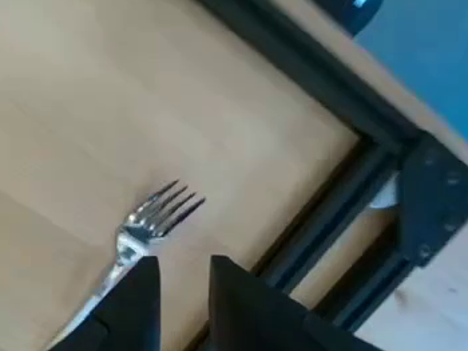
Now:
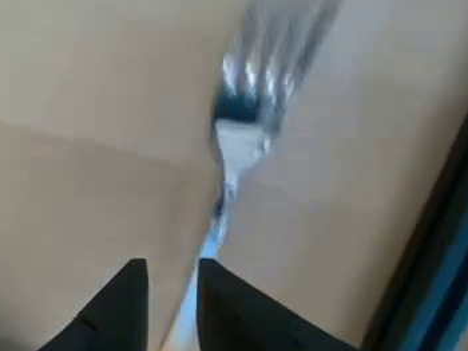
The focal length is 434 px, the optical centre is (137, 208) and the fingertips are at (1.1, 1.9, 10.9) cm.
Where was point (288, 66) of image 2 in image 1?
[162, 223]
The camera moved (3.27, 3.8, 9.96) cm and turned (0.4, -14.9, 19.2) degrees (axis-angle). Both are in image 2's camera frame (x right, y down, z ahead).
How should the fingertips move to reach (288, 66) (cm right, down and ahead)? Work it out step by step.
Match in image 1: (162, 223)
Lens distortion: small
Corrected for the turn = (162, 223) rotated by (-0.4, 14.9, -19.2) degrees = (282, 198)
Parallax in y = 198 − 66 = 132 px
Pixels from centre = 198 − 208 = -10 px
Depth = (focal length × move down − pixels from centre × move ahead) / parallax = (434 × 3.8 − (-10) × 9.96) / 132 = (1649.2 − (-99.6)) / 132 = 1748.8 / 132 = 13.2 cm
Right of the camera = (x − centre x) × depth / focal length = (288 − 137) × 13.2 / 434 = 4.6 cm
Down from the camera = (y − centre y) × depth / focal length = (66 − 208) × 13.2 / 434 = -4.3 cm
From the fingertips = (right, down, depth) − fingertips = (4.6, -4.3, 13.2) − (1.1, 1.9, 10.9) = (3.5, -6.2, 2.3) cm
Would closing now pinch that exact spot? no
